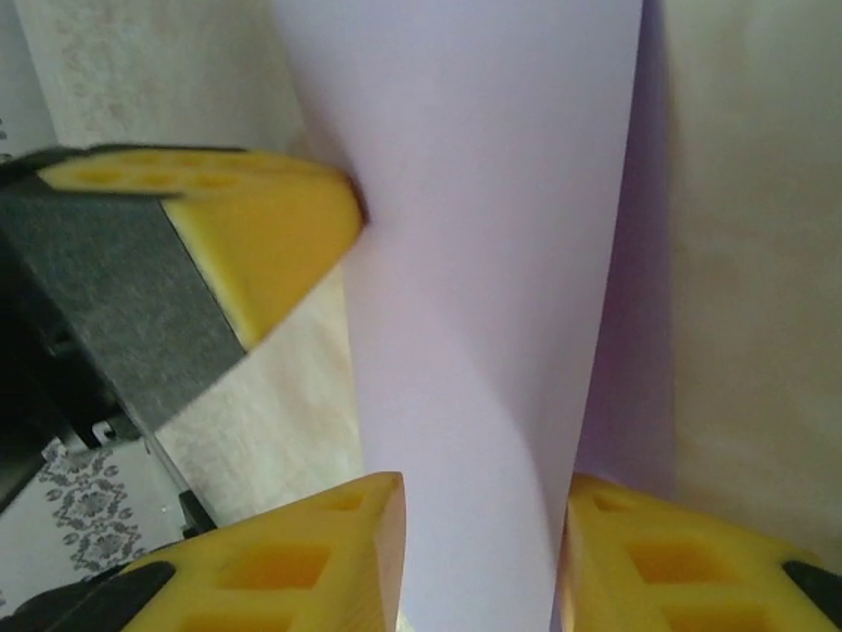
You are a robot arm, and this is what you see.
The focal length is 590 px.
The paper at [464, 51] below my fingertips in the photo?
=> No.
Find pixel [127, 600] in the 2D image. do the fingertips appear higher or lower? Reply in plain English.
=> In the 2D image, the fingertips appear higher than pixel [127, 600].
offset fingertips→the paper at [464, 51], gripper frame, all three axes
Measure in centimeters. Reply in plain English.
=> 0.2 centimeters to the left, 6.4 centimeters up and 3.8 centimeters forward to reach the paper at [464, 51].
